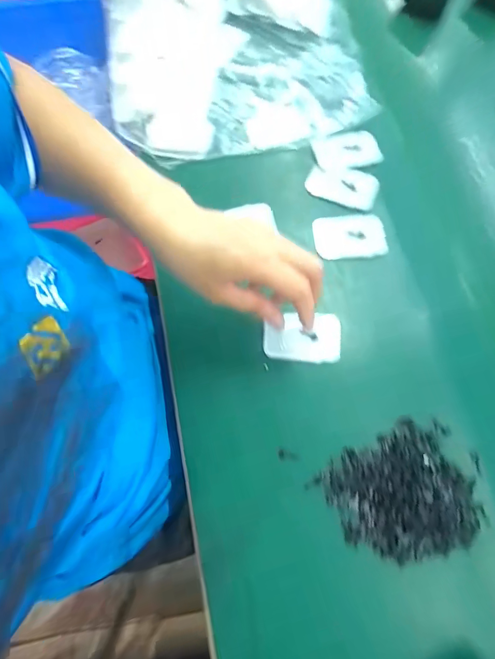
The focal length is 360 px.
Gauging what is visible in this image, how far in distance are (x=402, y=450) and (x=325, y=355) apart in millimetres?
101

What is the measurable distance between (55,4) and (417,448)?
0.931 m

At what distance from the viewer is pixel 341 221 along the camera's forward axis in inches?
14.70

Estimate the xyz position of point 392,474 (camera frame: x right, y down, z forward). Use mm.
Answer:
(119, 119, 294)

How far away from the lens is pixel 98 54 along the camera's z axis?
66.2 cm

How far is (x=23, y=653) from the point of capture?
1.342ft

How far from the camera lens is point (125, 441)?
0.982 ft

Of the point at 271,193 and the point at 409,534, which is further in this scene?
the point at 271,193

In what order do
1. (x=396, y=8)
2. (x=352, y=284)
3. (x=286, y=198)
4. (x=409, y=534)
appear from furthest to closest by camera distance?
1. (x=396, y=8)
2. (x=286, y=198)
3. (x=352, y=284)
4. (x=409, y=534)

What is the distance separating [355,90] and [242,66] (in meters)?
0.144

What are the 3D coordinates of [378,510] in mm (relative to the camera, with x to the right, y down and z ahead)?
(105, 145, 287)

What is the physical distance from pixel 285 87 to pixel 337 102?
0.071 m

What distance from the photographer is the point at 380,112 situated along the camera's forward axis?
40.2 cm

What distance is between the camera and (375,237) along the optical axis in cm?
36.7

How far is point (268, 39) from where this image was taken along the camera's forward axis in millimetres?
464

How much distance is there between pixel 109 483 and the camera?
0.291 m

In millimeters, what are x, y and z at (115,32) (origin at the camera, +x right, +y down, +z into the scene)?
(-157, -353, 426)

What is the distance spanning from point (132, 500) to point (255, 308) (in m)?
0.200

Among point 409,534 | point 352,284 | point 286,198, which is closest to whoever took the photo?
point 409,534

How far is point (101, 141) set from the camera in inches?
10.62

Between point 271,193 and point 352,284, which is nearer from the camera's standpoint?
point 352,284

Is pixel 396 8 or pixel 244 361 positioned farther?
pixel 396 8

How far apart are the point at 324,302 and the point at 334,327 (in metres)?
0.027
